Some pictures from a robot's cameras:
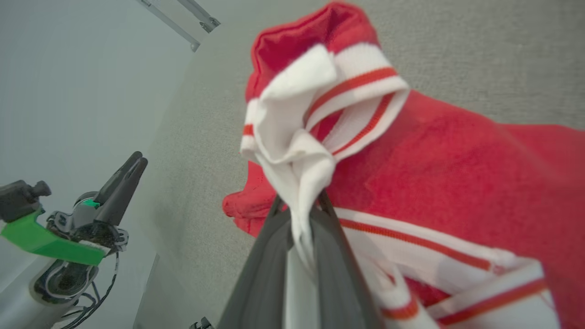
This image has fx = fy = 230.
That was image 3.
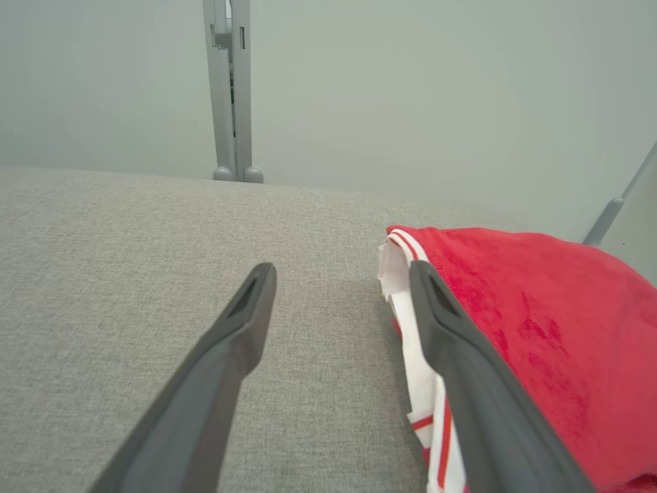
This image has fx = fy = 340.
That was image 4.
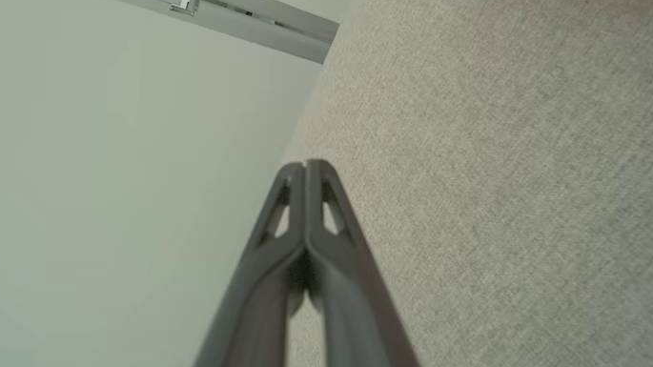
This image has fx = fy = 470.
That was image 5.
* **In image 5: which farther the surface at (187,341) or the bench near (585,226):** the surface at (187,341)
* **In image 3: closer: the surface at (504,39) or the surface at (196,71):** the surface at (504,39)
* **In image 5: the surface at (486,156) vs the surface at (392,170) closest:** the surface at (486,156)
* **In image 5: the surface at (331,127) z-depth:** 350 millimetres
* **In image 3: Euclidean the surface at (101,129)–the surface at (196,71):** 480 millimetres
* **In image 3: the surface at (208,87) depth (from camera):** 372 millimetres
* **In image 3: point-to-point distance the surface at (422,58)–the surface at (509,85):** 63 millimetres
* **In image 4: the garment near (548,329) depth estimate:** 179 millimetres
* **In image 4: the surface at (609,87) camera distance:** 683 millimetres
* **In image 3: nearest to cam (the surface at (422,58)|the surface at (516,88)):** the surface at (516,88)
